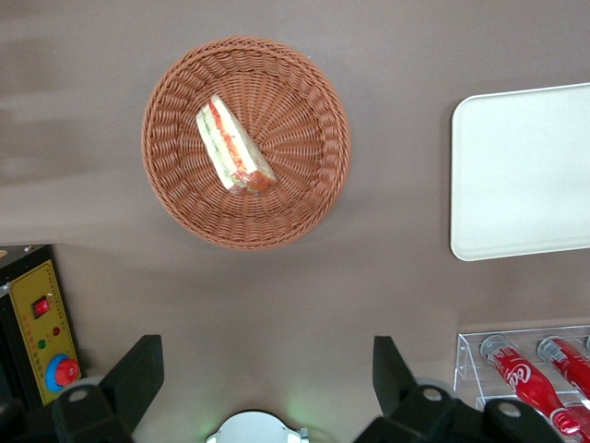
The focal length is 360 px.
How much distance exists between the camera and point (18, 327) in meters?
0.518

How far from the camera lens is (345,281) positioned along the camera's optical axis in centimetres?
62.1

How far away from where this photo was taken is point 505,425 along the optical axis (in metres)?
0.090

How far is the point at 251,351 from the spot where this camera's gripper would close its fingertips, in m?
0.531

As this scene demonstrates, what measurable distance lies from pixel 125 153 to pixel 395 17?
1.468ft

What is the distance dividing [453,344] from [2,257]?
2.518ft

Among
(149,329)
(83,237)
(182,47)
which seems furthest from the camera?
(149,329)

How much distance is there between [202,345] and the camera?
0.653m

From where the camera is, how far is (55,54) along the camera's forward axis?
0.511 metres

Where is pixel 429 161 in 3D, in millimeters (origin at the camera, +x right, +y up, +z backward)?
(208, 102, -564)

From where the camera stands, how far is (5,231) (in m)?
0.585

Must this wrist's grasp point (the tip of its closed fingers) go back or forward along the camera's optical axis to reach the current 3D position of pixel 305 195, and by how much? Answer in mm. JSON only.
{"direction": "forward", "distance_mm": 394}

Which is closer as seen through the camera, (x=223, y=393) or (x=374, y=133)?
(x=374, y=133)

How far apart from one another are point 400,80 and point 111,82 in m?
0.428

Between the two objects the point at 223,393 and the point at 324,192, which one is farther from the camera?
the point at 223,393

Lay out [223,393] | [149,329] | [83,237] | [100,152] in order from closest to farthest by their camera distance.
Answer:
[100,152] < [83,237] < [149,329] < [223,393]

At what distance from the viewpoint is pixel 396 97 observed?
21.09 inches

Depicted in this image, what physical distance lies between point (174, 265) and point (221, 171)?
0.238 m

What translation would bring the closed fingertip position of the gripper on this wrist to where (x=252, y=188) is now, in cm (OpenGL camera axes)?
(-4.7, 10.1, -30.4)

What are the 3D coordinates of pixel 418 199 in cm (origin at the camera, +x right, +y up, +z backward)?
(19.8, 4.3, -58.1)

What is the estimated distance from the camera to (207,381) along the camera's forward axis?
2.218 ft

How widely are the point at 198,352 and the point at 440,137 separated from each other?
55.7 centimetres

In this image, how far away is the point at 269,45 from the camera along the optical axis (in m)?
0.465

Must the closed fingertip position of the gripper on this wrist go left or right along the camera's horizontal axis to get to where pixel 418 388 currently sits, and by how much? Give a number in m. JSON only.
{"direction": "right", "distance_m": 0.049}

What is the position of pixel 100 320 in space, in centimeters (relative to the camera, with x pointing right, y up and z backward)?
(-35.3, -16.8, -63.5)

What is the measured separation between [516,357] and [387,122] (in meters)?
0.459

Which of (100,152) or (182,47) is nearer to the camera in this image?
(182,47)
